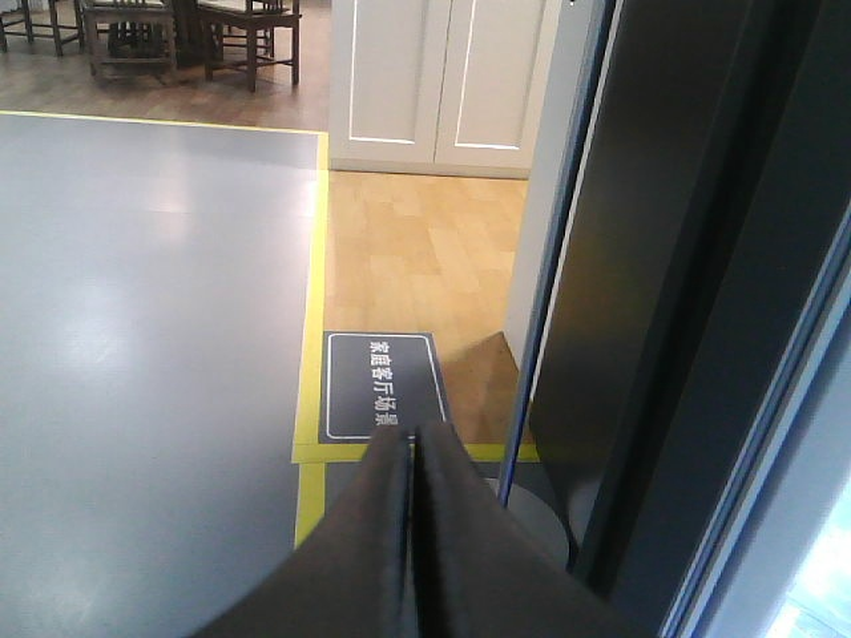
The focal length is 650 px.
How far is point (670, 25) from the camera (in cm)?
91.8
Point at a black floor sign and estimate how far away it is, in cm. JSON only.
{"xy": [382, 379], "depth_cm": 168.2}
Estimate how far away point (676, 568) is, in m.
0.379
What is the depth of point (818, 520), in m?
0.335
